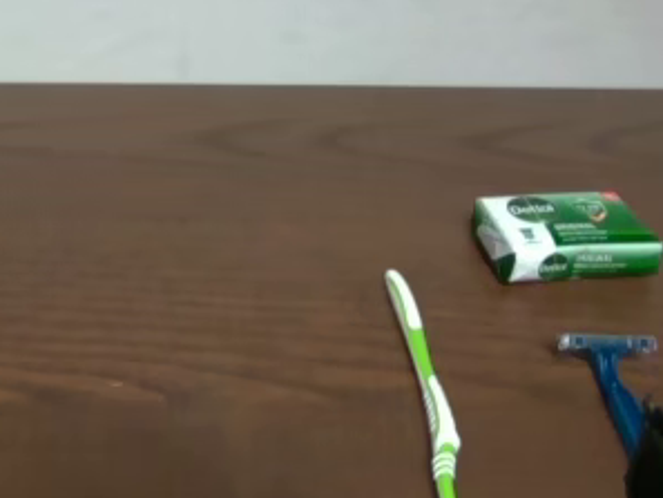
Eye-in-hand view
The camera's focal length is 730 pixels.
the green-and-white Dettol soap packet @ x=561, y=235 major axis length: 9.3 cm.
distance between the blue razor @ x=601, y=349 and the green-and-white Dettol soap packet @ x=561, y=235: 6.8 cm.
